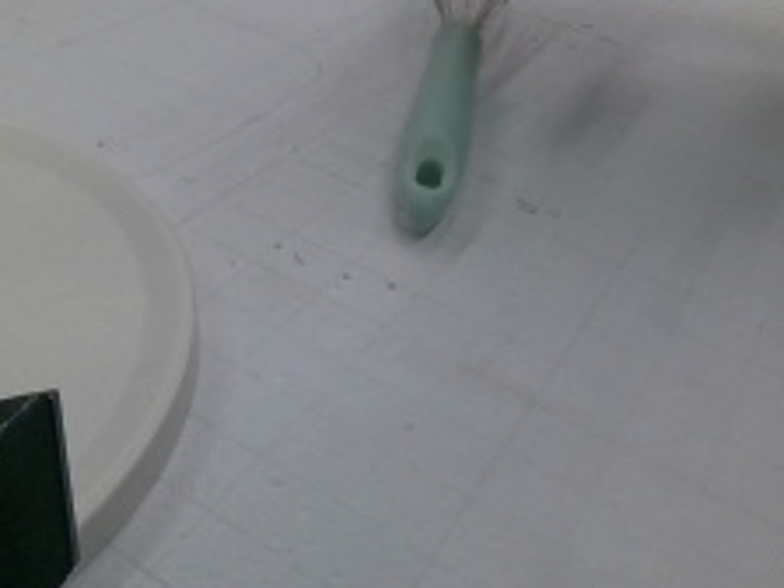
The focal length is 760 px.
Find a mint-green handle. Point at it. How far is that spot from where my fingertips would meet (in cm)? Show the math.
Where the fingertips would meet: pixel (422, 432), depth ≈ 11.4 cm
Mint-green handle: pixel (435, 138), depth ≈ 28.1 cm
Ahead = object depth − fingertip depth = 28.1 − 11.4 = 16.7 cm
Right of the fingertips ≈ 1.9 cm
Down from the fingertips ≈ -9.8 cm
Distance = √(ahead² + right² + down²) = √(16.7² + 1.9² + (-9.8)²) = 19.5 cm
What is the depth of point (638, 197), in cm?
30.5
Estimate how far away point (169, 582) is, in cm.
15.6
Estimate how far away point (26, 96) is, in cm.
30.2
